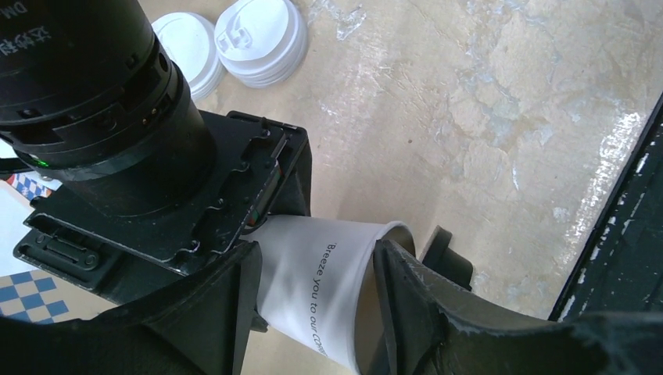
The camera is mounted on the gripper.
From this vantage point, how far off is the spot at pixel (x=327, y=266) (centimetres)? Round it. 14
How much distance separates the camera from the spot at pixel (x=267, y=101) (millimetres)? 335
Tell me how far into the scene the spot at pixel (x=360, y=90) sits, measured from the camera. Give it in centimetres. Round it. 30
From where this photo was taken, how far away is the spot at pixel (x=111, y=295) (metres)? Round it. 0.14
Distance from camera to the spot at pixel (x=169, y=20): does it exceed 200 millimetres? yes
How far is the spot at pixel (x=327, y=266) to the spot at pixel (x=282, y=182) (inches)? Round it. 2
